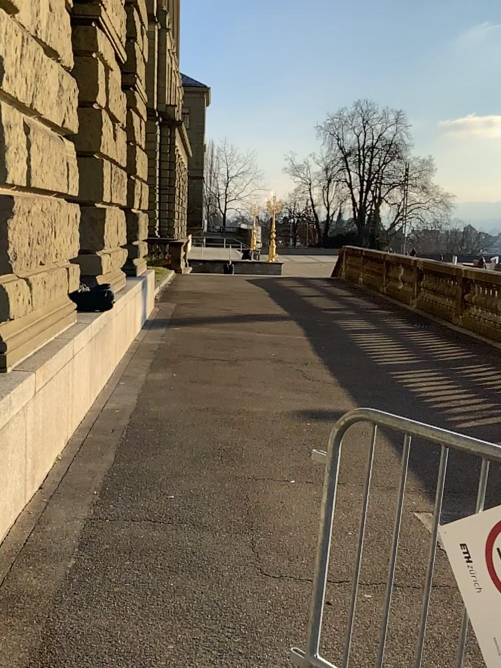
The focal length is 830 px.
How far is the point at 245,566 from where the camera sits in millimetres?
3894

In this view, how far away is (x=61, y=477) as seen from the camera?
4.93 metres

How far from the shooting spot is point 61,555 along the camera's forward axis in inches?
153

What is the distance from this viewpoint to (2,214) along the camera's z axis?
4598mm

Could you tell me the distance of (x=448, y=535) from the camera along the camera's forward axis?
218cm

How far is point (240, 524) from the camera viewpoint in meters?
4.39

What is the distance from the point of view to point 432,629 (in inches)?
134

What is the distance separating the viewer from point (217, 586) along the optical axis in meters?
3.68
